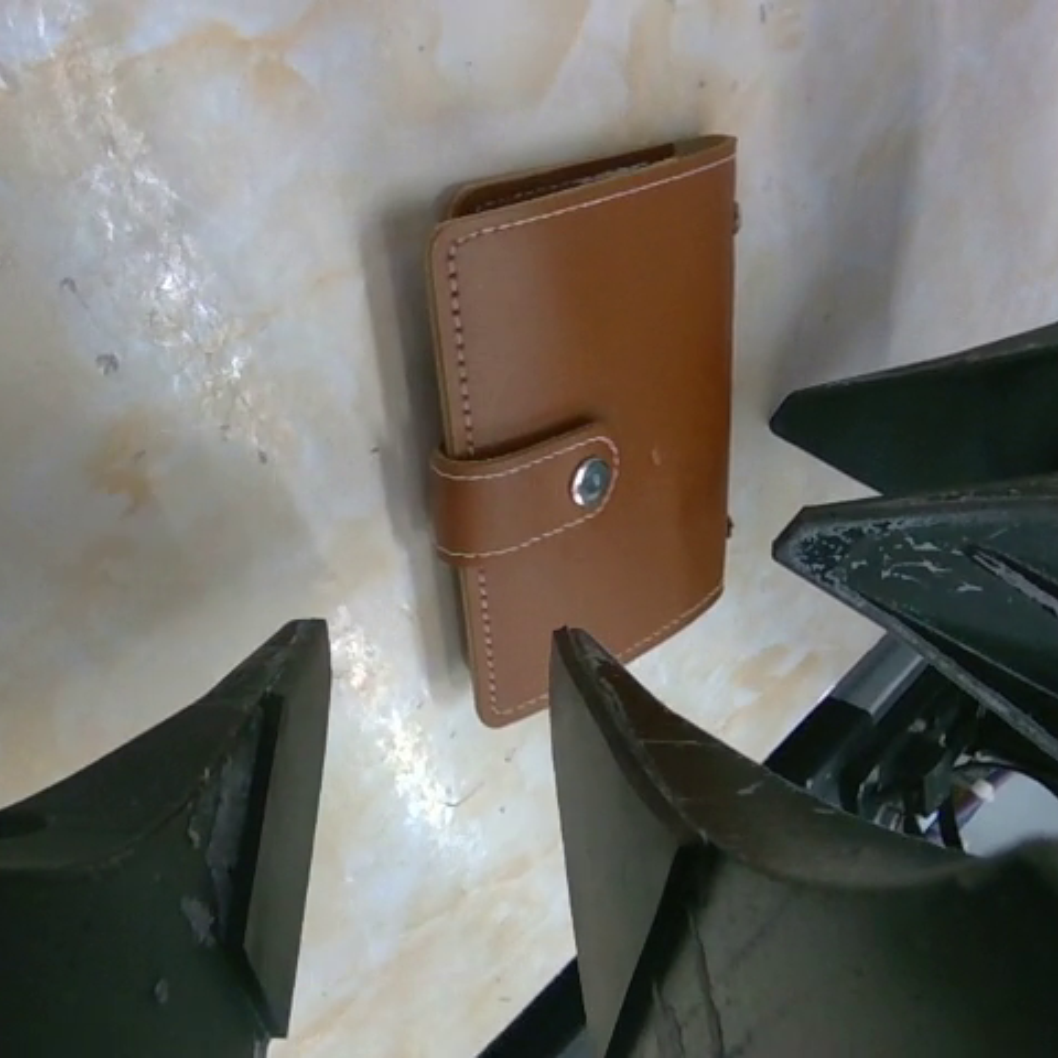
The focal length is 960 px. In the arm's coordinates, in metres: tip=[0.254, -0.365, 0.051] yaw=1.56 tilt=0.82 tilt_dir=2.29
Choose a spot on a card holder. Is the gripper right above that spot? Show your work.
Card holder: at (583, 252)
Going straight down, the gripper lands at: (319, 585)
Offset right in the picture: about 0.045 m
Offset up in the picture: about 0.056 m
Picture right, in the arm's axes = (cos(yaw), sin(yaw)) = (cos(1.56), sin(1.56)) = (0.011, 1.000)
Picture up, in the arm's axes = (-sin(yaw), cos(yaw)) = (-1.000, 0.011)
Move = offset right * picture right + offset up * picture up = 0.045 * (0.011, 1.000) + 0.056 * (-1.000, 0.011) = (-0.056, 0.046) m
New position = tip + move = (0.254, -0.365) + (-0.056, 0.046) = (0.198, -0.319) m
Length of the move = sqrt((-0.056)^2 + 0.046^2) = 0.072 m
Lined up (within 0.02 m)? 0.072 >= 0.02, so no
